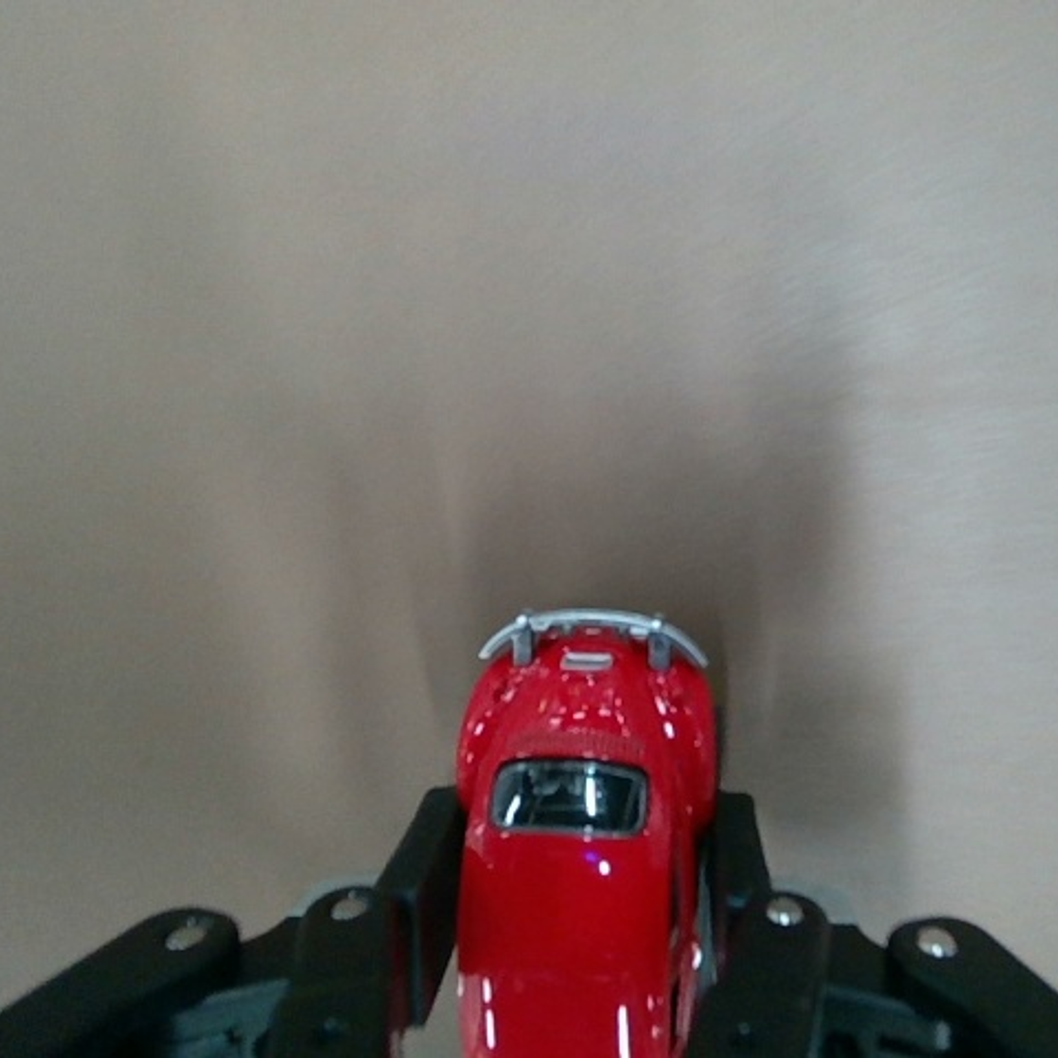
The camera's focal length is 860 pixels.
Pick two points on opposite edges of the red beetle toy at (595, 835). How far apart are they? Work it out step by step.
Actual size ≈ 4.0 cm
Edge pixels: (466, 835), (706, 835)
Size in pixels = 706 - 466 = 240 px
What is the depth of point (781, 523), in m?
0.153
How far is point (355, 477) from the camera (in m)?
0.161
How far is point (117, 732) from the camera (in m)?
0.173
